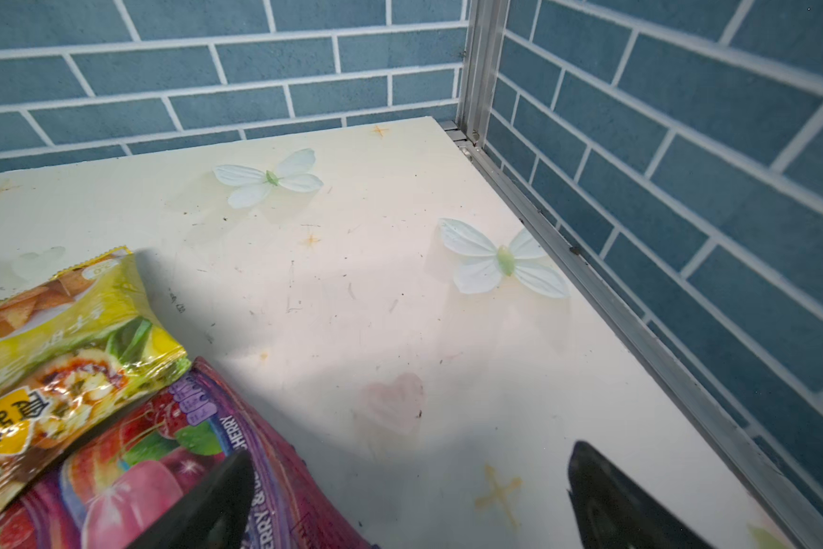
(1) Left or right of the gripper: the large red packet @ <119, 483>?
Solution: left
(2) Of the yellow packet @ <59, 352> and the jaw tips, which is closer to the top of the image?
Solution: the yellow packet @ <59, 352>
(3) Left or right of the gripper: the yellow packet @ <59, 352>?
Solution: left
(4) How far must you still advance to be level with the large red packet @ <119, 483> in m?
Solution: around 0.019 meters
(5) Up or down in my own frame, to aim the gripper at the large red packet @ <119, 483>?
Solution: down
